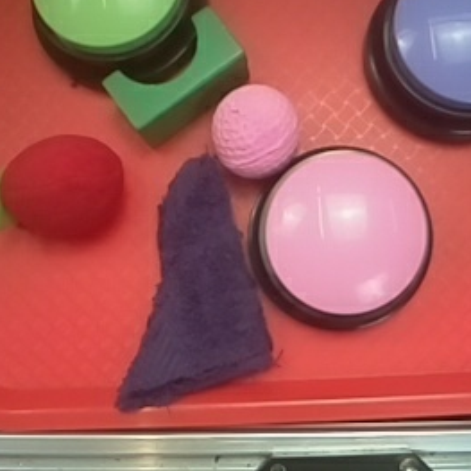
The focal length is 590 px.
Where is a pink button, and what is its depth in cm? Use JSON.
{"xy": [341, 235], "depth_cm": 25.7}
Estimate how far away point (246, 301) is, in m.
0.277
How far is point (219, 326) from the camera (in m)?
0.276
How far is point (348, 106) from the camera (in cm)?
28.7
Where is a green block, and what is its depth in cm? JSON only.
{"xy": [178, 81], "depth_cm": 25.9}
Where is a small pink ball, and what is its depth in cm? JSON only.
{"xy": [253, 131], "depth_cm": 25.6}
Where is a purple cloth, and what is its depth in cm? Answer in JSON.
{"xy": [196, 292], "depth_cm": 27.6}
